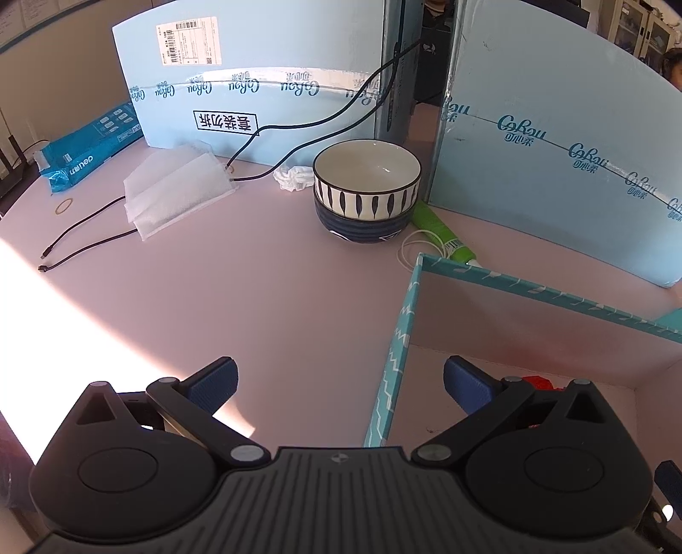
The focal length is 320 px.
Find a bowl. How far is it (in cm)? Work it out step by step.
Location: (365, 180)
Edges: (314, 191), (417, 191)
Span in the image = 417 − 314 = 103 px
Actual span ≈ 9.6 cm
Depth = focal length × actual span ÷ span in the image = 320 × 9.6 ÷ 103 = 29.8 cm
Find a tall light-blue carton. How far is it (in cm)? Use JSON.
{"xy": [212, 70], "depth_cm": 31.6}
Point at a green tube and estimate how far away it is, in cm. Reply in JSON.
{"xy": [425, 218], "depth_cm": 33.8}
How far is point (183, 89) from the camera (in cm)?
35.5
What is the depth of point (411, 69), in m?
0.338
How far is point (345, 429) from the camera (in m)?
0.223
